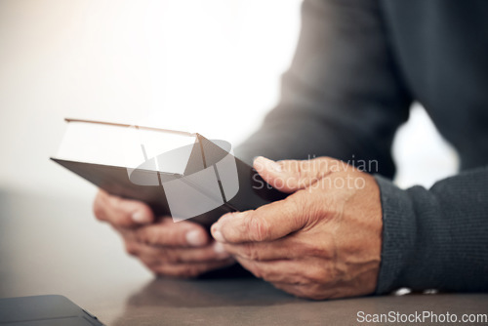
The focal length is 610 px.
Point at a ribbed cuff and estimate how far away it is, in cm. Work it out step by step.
Pixel: (395, 235)
Endpoints: (393, 290), (396, 186)
Size in the image = √((396 − 393)² + (290 − 186)²) = 104 px
Real size ≈ 8.0 cm
Depth = focal length × real size ÷ size in the image = 610 × 8.0 ÷ 104 = 46.9 cm
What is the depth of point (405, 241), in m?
0.469
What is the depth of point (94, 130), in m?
0.440
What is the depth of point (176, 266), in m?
0.602
